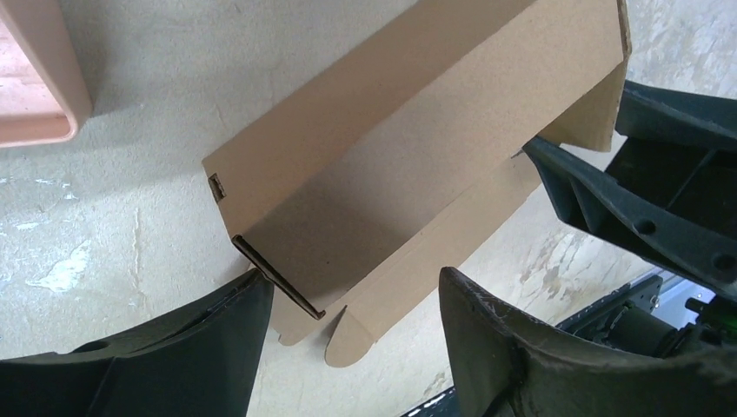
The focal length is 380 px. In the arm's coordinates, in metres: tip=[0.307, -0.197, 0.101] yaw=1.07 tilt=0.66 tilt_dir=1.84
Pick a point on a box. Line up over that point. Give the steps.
Box: pixel (417, 147)
Spot straight below the gripper: (354, 275)
Offset right in the picture ≈ 0.023 m
Offset up in the picture ≈ 0.050 m
Picture right, in the arm's axes = (cos(yaw), sin(yaw)) = (cos(1.07), sin(1.07)) = (0.480, 0.877)
Picture up, in the arm's axes = (-sin(yaw), cos(yaw)) = (-0.877, 0.480)
Move = offset right × picture right + offset up × picture up = 0.023 × (0.480, 0.877) + 0.050 × (-0.877, 0.480) = (-0.033, 0.044) m
Goal = tip + move = (0.307, -0.197) + (-0.033, 0.044) = (0.274, -0.153) m
Length of the move = √((-0.033)² + 0.044²) = 0.055 m
Already lined up (within 0.02 m)? 0.055 ≥ 0.02, so no
